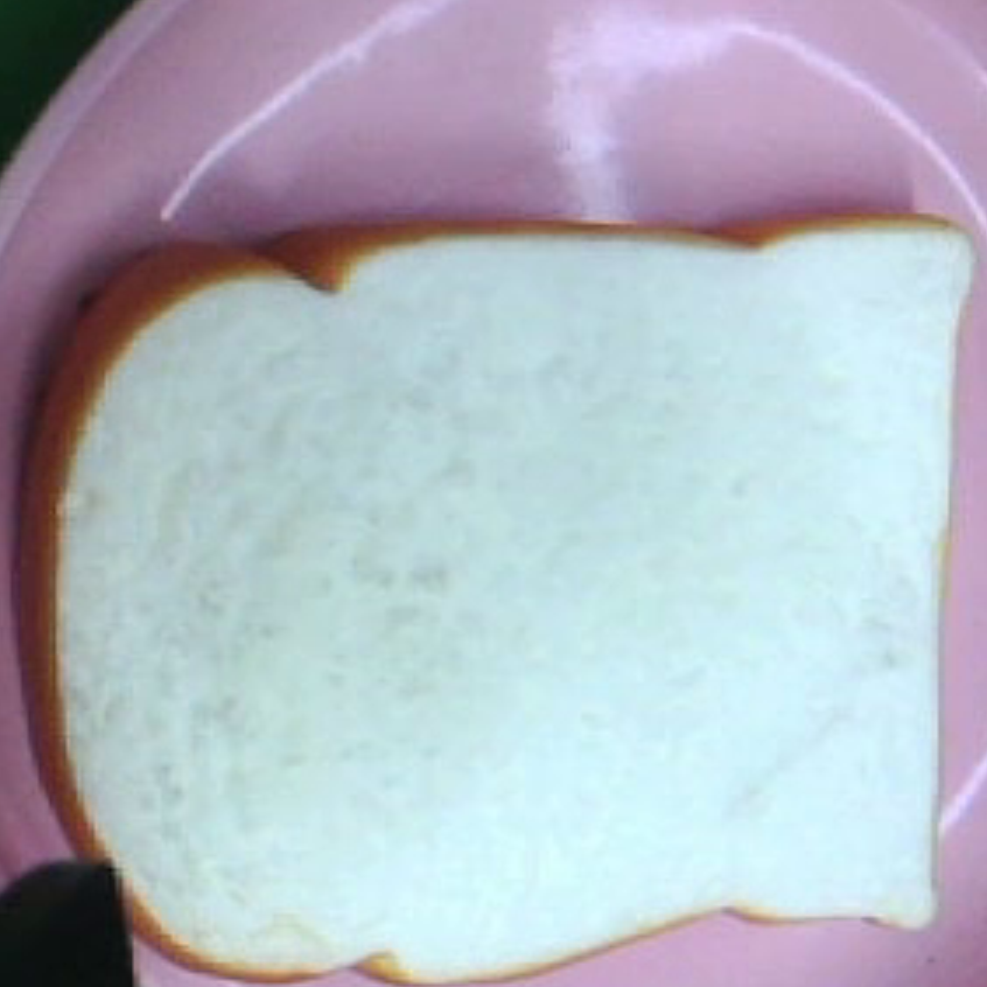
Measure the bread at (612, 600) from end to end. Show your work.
Actual size ≈ 12.7 cm
Endpoints: (29, 612), (939, 594)
Size in pixels = √((939 − 29)² + (612 − 594)²) = 910 px
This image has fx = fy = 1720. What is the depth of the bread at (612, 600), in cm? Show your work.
Distance from the camera = focal length × actual size / size in pixels = 1720 × 12.7 / 910 = 24.0 cm
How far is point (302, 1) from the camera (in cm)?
21.0
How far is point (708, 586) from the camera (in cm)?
23.5
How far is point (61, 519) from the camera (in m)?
0.202
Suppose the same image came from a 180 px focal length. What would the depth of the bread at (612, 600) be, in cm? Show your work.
Distance from the camera = focal length × actual size / size in pixels = 180 × 12.7 / 910 = 2.5 cm
